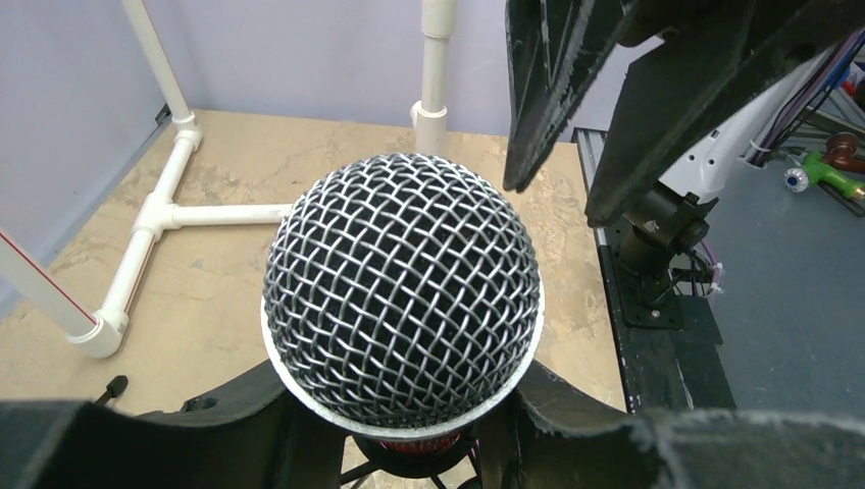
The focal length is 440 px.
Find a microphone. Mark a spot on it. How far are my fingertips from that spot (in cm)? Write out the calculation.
Where the fingertips would meet: at (415, 320), depth: about 14.8 cm
Microphone: at (404, 294), depth: about 6.5 cm
Ahead = object depth - fingertip depth = 6.5 - 14.8 = -8.3 cm
Right of the fingertips: about 0.3 cm
Down from the fingertips: about -1.7 cm
Distance = sqrt(ahead^2 + right^2 + down^2) = sqrt((-8.3)^2 + 0.3^2 + (-1.7)^2) = 8.5 cm
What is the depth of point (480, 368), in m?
0.071
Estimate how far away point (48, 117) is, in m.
0.557
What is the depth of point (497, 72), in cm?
71.6
